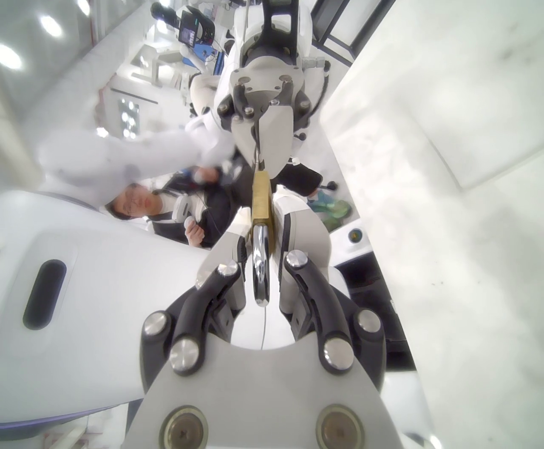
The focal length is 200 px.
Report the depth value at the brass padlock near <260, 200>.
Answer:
roughly 10.6 cm
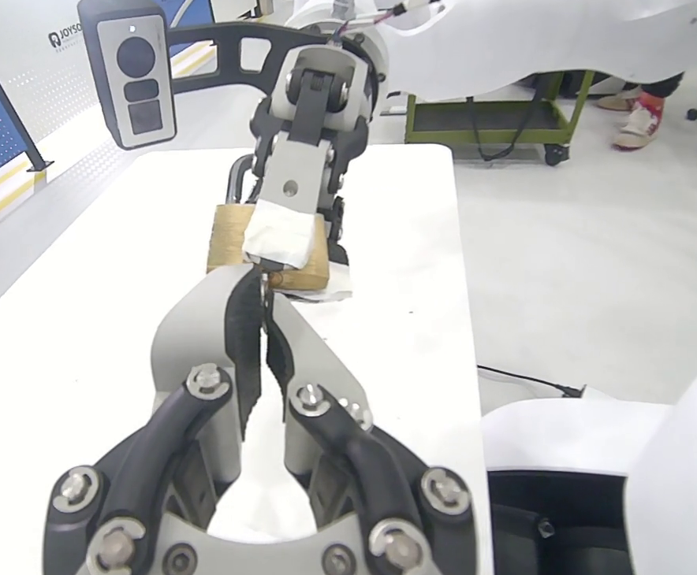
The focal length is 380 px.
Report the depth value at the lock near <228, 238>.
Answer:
roughly 13.7 cm
